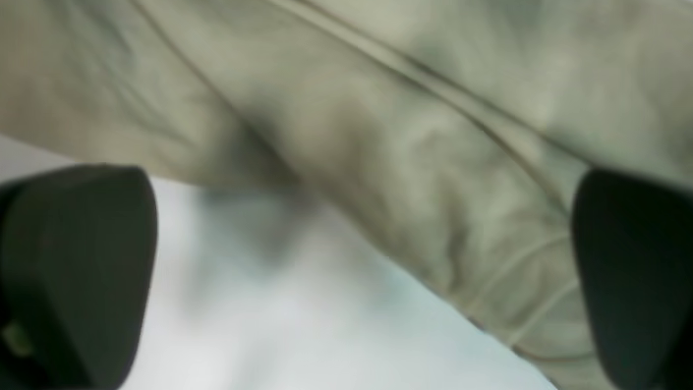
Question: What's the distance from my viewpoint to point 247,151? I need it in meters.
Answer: 0.209 meters or so.

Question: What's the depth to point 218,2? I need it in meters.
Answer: 0.217 meters from the camera.

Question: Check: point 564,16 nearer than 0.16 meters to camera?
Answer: No

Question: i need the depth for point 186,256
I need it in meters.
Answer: I'd estimate 0.201 meters.

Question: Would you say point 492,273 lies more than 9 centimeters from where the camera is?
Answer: Yes

